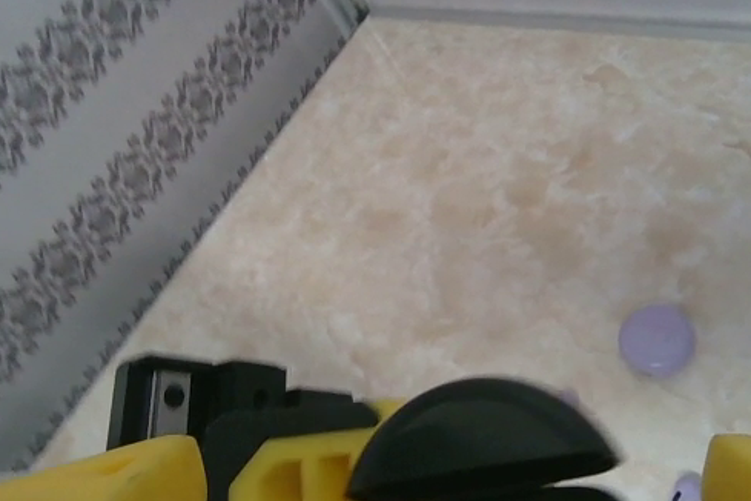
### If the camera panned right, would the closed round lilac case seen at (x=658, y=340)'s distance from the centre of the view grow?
no

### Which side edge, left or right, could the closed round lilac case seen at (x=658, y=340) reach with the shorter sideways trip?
right

